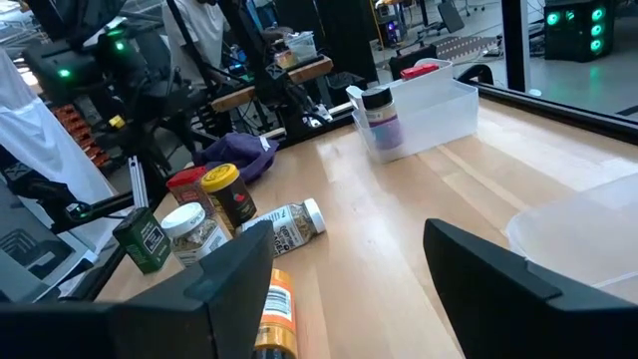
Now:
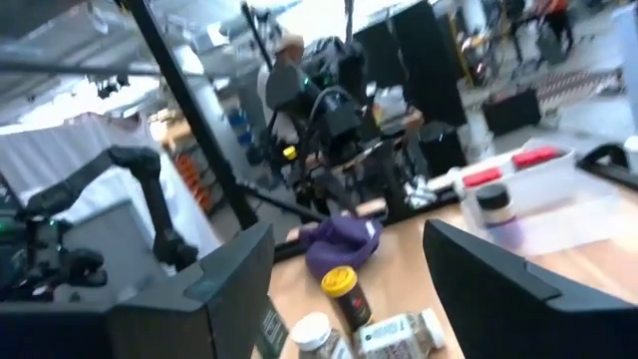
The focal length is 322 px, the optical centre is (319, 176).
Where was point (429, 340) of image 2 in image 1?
[309, 225]
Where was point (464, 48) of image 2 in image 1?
[377, 4]
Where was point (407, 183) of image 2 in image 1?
[308, 108]
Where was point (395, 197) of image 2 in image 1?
[293, 115]
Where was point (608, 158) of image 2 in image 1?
[479, 77]
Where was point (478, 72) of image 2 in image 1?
[389, 29]
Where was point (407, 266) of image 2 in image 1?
[299, 176]
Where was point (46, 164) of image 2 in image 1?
out of view
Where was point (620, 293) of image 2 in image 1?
[471, 170]
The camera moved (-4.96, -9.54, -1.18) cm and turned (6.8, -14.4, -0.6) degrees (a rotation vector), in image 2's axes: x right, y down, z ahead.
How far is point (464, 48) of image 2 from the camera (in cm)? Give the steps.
In image 1: (377, 4)
Lens distortion: small
With the camera's turn undone = (377, 4) rotated by (-6.8, 14.4, 0.6) degrees = (462, 40)
Disparity in y = 40 - 48 = -8 px, too small to triangulate
Depth ≈ 458.0 cm
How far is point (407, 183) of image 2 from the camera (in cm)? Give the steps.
In image 1: (308, 108)
Lens distortion: small
With the camera's turn undone = (308, 108) rotated by (-6.8, 14.4, 0.6) degrees = (390, 147)
Disparity in y = 147 - 183 = -36 px
Pixels from centre = 147 - 176 = -29 px
Depth = (focal length * move down - pixels from centre * move ahead) / disparity = (322 * (-9.54) - (-29) * (-1.18)) / (-36) = (-3071.88 - 34.22) / (-36) = -3106.1 / (-36) = 86.3 cm
